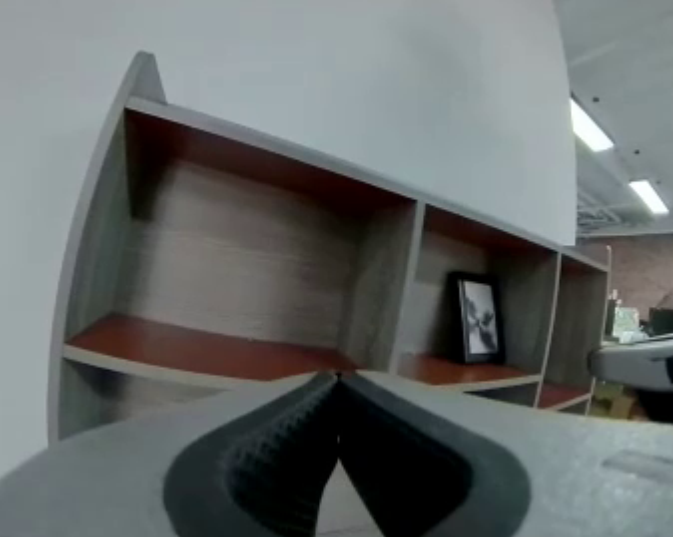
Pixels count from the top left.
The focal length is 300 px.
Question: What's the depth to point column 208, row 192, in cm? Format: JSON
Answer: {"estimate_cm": 35.1}

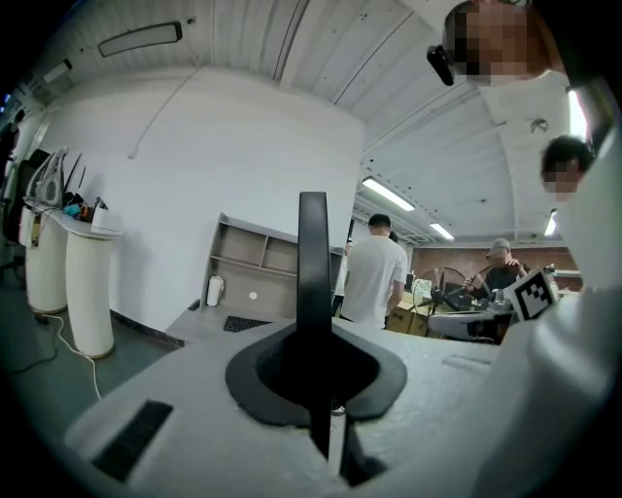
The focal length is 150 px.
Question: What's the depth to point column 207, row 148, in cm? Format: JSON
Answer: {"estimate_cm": 84.1}

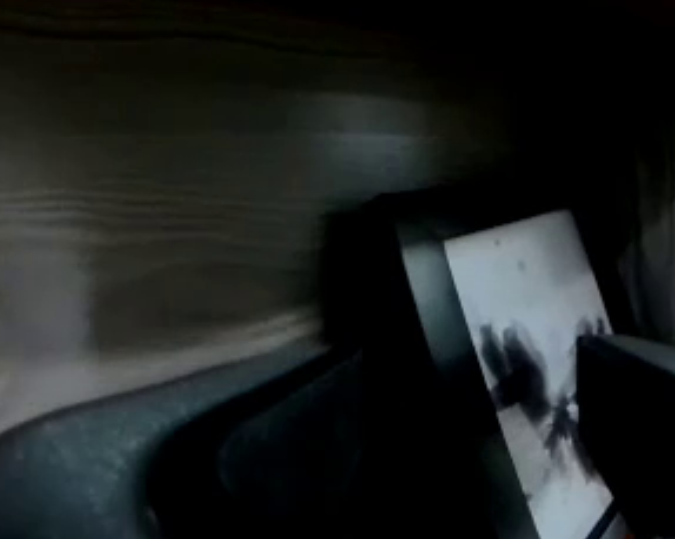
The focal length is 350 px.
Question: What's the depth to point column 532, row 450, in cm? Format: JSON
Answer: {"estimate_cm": 9.8}

